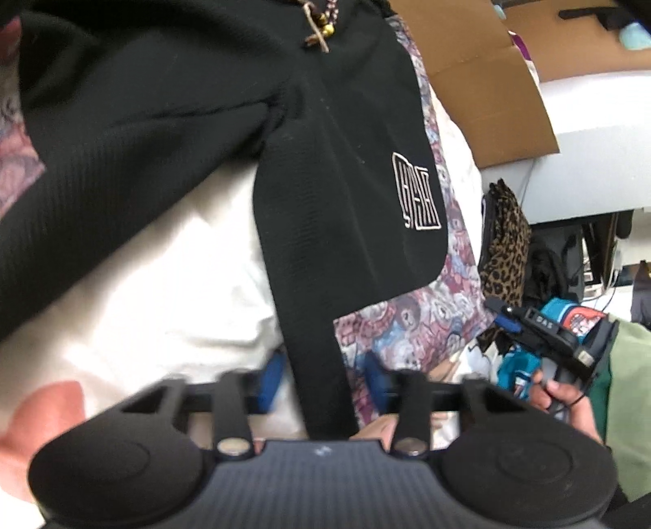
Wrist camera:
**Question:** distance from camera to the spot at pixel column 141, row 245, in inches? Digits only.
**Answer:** 4.2

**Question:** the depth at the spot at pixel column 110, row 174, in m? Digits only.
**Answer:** 0.082

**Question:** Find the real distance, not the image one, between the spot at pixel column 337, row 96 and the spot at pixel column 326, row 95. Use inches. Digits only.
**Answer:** 0.6

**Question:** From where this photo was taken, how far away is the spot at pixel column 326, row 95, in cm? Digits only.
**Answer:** 18.6

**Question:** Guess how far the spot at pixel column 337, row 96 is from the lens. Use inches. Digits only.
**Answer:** 7.8

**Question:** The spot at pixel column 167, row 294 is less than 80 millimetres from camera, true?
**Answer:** no

